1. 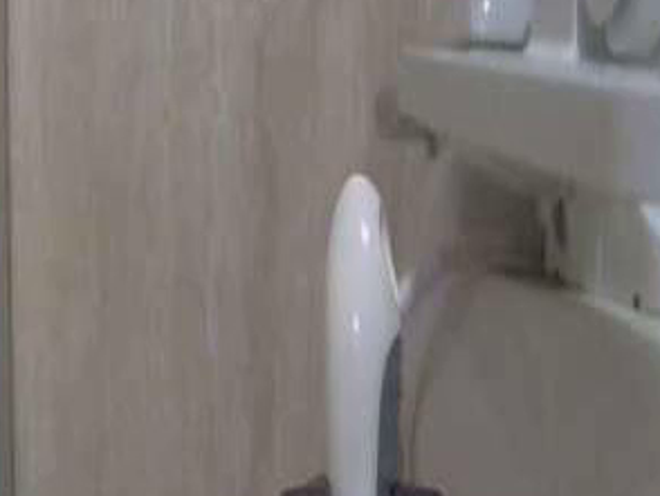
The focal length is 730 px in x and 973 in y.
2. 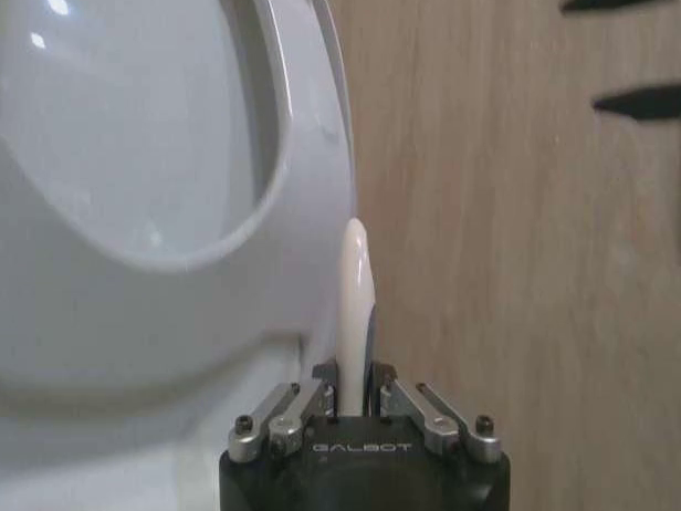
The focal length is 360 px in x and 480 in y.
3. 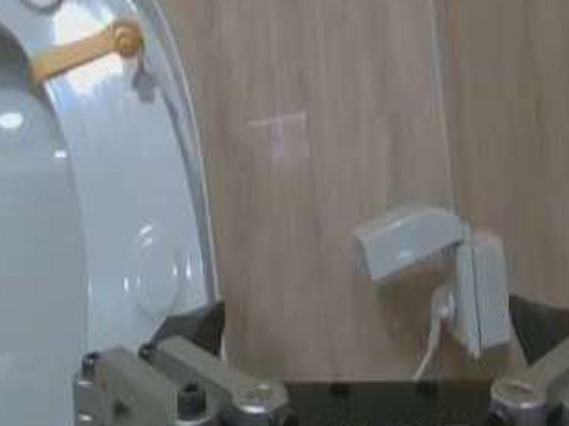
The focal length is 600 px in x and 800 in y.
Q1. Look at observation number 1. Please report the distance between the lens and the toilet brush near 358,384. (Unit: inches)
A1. 6.7 in

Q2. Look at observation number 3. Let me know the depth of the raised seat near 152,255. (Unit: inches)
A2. 17.2 in

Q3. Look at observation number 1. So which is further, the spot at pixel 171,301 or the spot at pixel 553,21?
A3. the spot at pixel 171,301

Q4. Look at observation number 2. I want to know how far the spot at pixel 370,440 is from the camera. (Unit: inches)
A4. 4.9 in

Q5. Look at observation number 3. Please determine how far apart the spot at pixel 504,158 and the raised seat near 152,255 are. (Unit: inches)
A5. 15.3 in

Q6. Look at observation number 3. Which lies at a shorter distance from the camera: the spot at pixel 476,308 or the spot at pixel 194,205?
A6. the spot at pixel 194,205

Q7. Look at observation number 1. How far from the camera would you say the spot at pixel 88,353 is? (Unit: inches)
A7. 25.2 in

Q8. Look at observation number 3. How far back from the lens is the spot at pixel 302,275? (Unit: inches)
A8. 32.4 in

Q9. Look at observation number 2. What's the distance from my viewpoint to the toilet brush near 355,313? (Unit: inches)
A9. 7.5 in

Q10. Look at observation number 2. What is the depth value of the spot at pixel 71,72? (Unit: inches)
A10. 10.3 in

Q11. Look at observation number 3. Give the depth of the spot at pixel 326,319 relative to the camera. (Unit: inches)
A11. 32.5 in

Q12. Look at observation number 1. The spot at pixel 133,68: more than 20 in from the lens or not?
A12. yes

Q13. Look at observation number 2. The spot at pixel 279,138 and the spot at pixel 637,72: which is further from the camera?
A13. the spot at pixel 637,72

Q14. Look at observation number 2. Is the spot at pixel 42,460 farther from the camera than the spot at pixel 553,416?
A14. no

